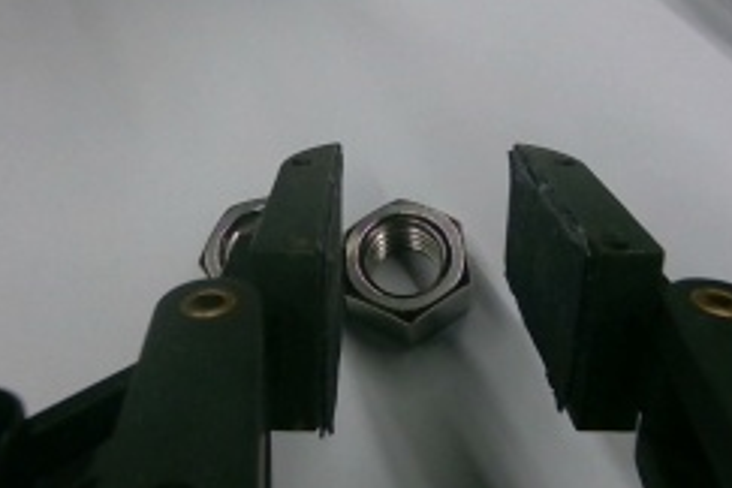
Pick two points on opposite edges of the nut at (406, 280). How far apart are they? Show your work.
True span ≈ 2.3 cm
Endpoints: (406, 203), (406, 341)
Span in pixels = 341 - 203 = 138 px
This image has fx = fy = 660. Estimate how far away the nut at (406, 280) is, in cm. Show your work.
Distance = focal length · true span / span in pixels = 660 · 2.3 / 138 = 11.0 cm
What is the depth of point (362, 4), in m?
0.16
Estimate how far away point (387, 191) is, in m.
0.13
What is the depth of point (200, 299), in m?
0.07
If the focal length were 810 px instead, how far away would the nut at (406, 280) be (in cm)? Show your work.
Distance = focal length · true span / span in pixels = 810 · 2.3 / 138 = 13.5 cm
